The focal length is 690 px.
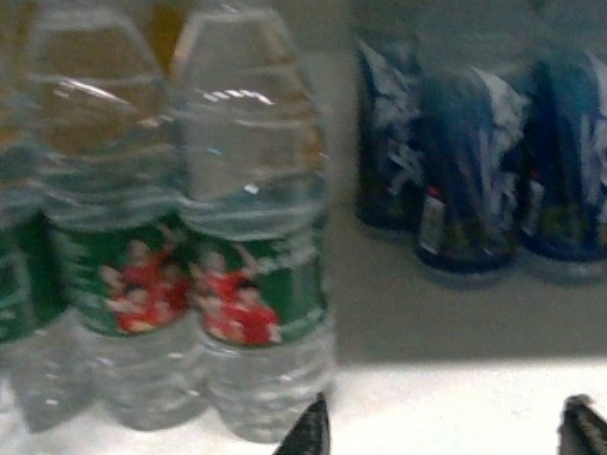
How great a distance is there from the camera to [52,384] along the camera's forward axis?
34.6cm

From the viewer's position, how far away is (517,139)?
0.405 m

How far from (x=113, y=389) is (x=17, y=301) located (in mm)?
61

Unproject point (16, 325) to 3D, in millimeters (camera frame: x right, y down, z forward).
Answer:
(-128, 45, 320)

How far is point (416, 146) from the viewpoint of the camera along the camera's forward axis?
462 mm

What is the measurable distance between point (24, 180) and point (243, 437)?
15.5cm

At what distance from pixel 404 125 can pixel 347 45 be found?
75 mm

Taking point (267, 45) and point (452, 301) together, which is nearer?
point (267, 45)

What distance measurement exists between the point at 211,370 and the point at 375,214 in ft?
0.689

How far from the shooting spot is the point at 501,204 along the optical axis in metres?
0.418

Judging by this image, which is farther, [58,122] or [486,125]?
[486,125]

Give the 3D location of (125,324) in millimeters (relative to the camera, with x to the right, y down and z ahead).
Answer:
(-78, 43, 312)

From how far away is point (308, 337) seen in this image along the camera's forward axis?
30.7cm

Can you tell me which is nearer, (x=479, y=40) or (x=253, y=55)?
(x=253, y=55)

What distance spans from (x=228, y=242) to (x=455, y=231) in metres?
0.194

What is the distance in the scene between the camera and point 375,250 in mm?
492

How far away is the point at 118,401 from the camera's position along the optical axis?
343 mm

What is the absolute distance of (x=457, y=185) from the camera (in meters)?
0.413

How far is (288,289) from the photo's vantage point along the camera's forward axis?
0.946 feet

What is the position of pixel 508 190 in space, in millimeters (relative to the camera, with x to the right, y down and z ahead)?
(127, -23, 418)

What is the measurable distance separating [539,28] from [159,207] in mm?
236
